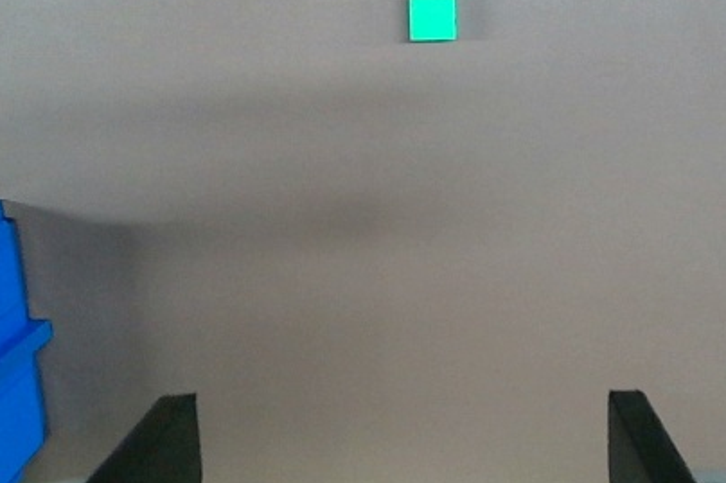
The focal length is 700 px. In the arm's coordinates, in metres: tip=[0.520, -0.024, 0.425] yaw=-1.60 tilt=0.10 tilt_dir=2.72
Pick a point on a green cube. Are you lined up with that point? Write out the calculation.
Green cube: pixel (430, 17)
Where the gripper would land: (452, 115)
Gap right in the image: about -0.015 m
Gap up in the image: about 0.083 m
Image right, in the arm's axes = (cos(yaw), sin(yaw)) = (cos(-1.60), sin(-1.60)) = (-0.029, -1.000)
Image up, in the arm's axes = (-sin(yaw), cos(yaw)) = (1.000, -0.029)
Move = gap right * image right + gap up * image up = -0.015 * (-0.029, -1.000) + 0.083 * (1.000, -0.029) = (0.083, 0.013) m
Target = tip + move = (0.520, -0.024) + (0.083, 0.013) = (0.603, -0.011) m
Distance to move = sqrt(0.083^2 + 0.013^2) = 0.084 m
Lined up (within 0.02 m)? 0.084 >= 0.02, so no
